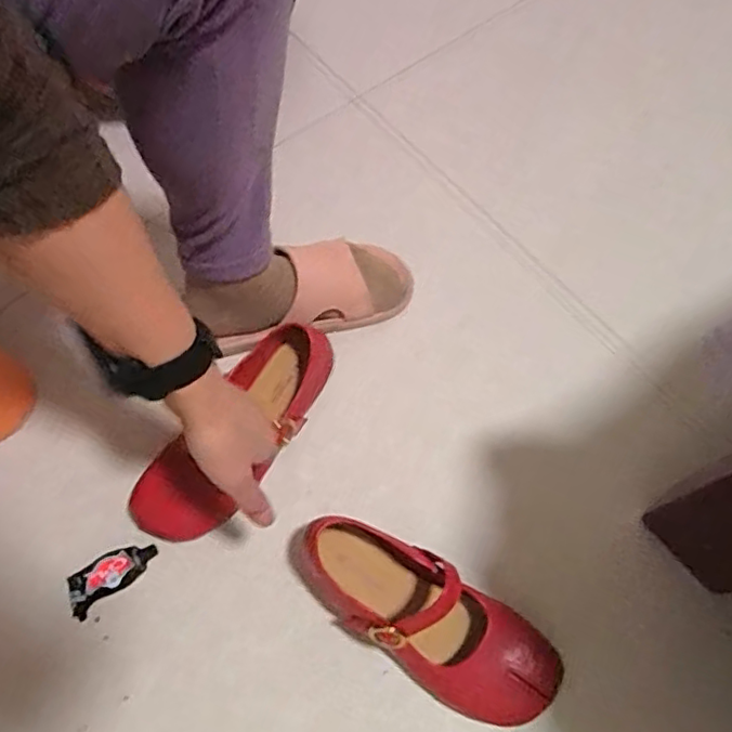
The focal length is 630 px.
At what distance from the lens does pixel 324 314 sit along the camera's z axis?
68.7cm

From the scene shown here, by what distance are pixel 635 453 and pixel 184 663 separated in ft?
1.58

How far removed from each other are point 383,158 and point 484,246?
18.7cm

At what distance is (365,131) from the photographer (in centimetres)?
85.7

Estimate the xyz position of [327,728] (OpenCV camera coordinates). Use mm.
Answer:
(-34, 319, 552)

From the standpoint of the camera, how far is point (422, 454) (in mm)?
675

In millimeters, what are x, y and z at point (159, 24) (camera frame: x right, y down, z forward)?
(-116, -191, 351)

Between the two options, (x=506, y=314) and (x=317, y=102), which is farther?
(x=317, y=102)

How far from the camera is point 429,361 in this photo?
0.73m

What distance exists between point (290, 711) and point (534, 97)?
1.00m

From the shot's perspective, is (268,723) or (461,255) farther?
(461,255)

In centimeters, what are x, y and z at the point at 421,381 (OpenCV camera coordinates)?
(6.4, 1.8, 72.0)

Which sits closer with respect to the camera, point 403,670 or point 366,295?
point 403,670

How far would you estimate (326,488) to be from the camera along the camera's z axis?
65.2cm

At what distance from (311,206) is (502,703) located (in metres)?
0.61

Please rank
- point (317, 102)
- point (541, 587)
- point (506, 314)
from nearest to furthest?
point (541, 587) → point (506, 314) → point (317, 102)

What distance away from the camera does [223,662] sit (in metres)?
0.58

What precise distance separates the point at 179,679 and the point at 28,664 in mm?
141

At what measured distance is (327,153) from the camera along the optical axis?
0.84 metres

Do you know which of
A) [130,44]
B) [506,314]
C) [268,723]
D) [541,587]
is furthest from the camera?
[506,314]

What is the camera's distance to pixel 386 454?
67.6 centimetres

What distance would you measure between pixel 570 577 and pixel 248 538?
1.048ft

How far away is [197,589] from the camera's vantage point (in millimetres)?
601
